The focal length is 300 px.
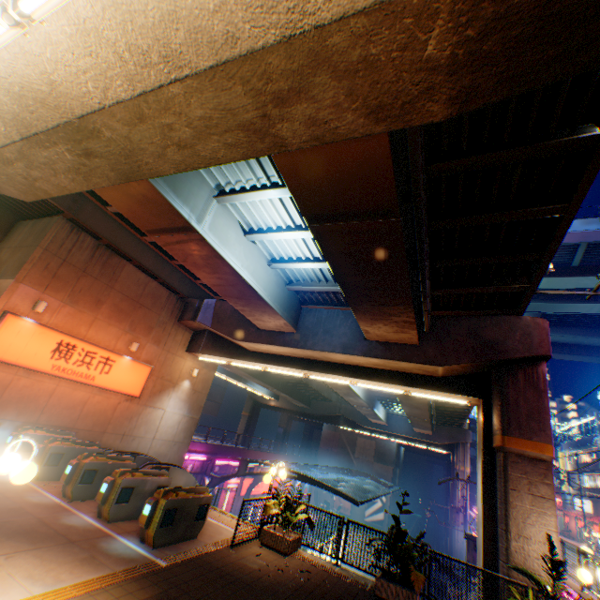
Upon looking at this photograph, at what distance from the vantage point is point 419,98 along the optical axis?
3301mm

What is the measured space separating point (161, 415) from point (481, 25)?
19.1 meters

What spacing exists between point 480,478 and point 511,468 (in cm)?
137

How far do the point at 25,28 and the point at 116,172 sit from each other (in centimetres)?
275

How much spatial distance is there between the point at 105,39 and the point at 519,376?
1335cm

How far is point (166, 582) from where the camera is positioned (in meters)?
6.05

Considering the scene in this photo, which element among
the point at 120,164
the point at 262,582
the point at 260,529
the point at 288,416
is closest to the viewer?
the point at 120,164

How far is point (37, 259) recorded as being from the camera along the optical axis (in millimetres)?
11367

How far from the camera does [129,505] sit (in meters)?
8.58

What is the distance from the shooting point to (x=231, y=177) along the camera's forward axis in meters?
8.39

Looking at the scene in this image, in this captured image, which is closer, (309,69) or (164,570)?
(309,69)

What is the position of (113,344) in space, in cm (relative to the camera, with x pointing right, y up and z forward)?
(-878, -210, 1416)

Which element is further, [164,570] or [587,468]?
[587,468]

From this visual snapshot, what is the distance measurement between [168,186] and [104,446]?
42.7ft

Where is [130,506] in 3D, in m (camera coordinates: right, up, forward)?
(-4.86, -5.93, 8.61)

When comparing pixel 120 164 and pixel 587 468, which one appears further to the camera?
pixel 587 468

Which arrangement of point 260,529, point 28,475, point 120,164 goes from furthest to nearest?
point 260,529 > point 120,164 > point 28,475

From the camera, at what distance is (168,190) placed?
746 centimetres

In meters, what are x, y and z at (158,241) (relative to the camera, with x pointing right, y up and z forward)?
(-4.48, 1.86, 9.52)

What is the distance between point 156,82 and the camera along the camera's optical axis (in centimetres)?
320

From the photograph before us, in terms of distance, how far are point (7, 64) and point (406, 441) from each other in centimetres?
4522

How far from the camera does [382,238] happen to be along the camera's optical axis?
268 inches

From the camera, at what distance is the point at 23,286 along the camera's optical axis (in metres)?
11.0
